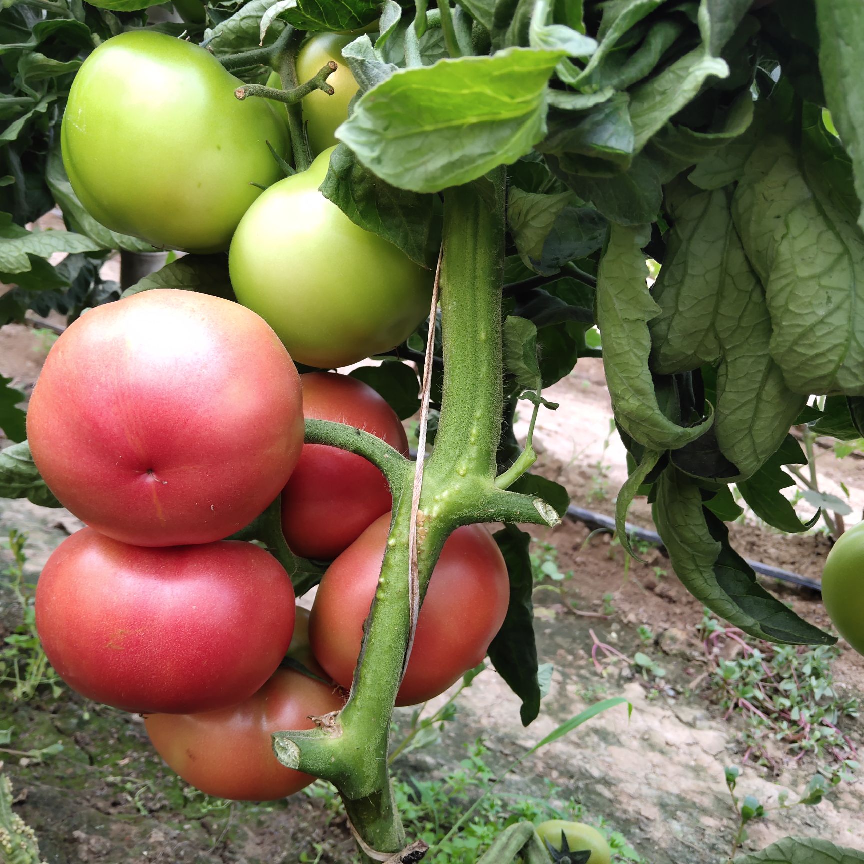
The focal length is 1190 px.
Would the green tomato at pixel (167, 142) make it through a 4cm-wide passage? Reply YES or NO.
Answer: NO
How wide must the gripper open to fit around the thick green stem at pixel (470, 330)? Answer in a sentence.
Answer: I'd say 1.7cm.
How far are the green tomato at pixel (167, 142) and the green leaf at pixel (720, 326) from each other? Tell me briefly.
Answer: Straight line: 18.6cm.
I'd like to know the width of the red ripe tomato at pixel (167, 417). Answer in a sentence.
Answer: I'd put it at 8.0cm.
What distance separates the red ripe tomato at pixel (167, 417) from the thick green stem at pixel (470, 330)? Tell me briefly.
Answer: Roughly 9.5cm.
